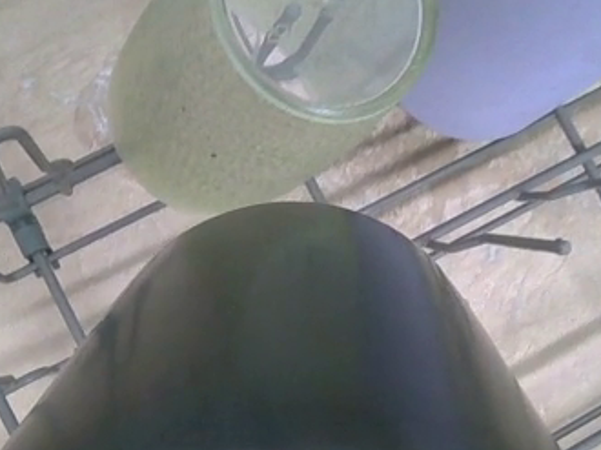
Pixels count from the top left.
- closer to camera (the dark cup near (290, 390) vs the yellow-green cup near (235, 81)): dark cup
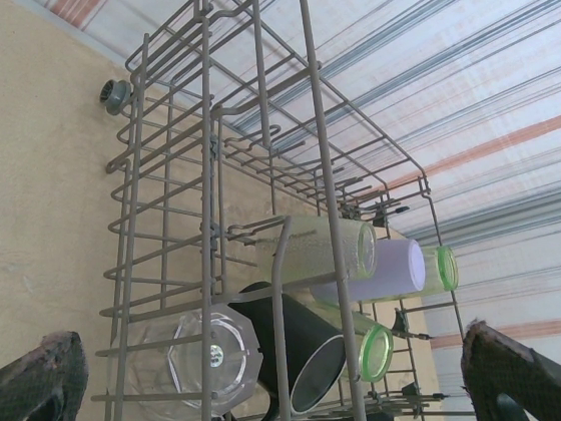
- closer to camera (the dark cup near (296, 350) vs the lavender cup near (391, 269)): dark cup
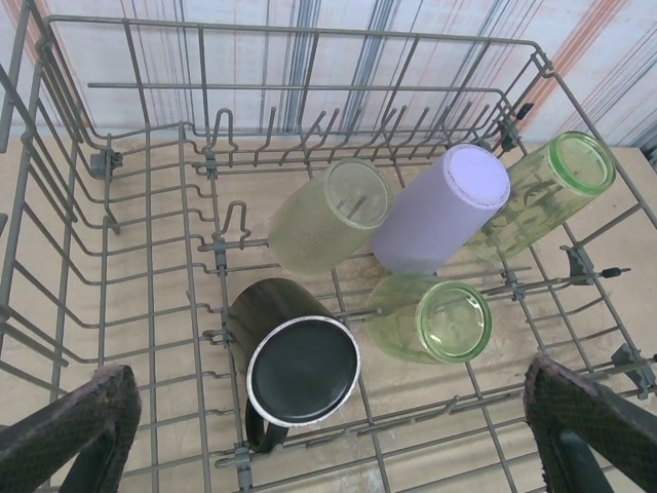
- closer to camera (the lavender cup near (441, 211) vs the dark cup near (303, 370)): dark cup
